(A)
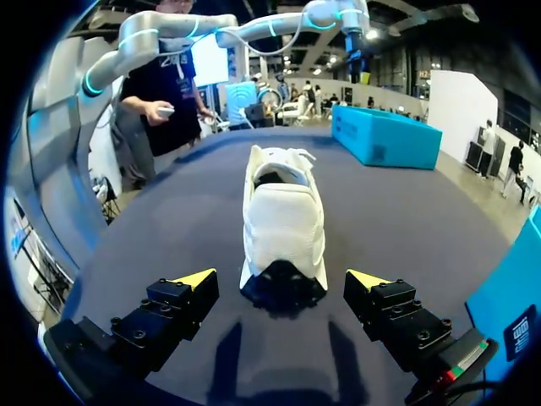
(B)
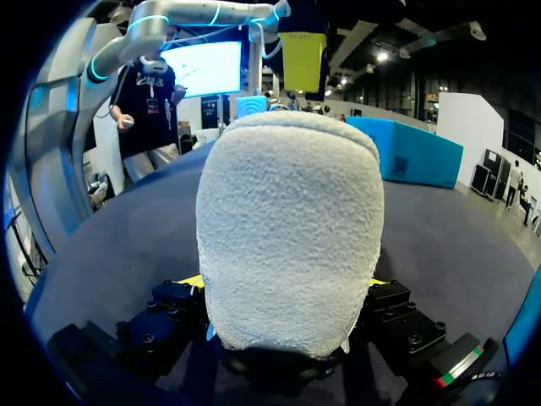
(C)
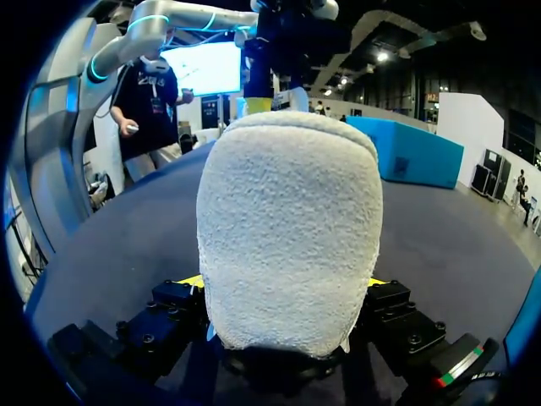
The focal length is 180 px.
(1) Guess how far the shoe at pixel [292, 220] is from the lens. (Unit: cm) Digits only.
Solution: 4.9
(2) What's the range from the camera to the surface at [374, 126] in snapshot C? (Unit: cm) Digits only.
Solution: 39.2
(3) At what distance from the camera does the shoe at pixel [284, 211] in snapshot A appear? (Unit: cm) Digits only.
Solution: 11.1
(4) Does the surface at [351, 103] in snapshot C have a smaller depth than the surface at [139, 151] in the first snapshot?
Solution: no
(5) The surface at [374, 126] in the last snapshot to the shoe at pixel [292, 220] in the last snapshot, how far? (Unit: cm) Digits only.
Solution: 47.5
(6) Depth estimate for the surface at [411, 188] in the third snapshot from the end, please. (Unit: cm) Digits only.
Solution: 34.2
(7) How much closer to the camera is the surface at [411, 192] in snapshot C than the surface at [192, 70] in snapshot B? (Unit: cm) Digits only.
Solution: 94.5
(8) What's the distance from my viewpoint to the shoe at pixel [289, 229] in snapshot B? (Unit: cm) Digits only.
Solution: 4.8
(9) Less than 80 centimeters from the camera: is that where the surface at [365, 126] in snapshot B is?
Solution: yes
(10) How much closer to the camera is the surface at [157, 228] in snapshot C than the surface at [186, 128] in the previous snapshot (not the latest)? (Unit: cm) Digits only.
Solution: 265.1
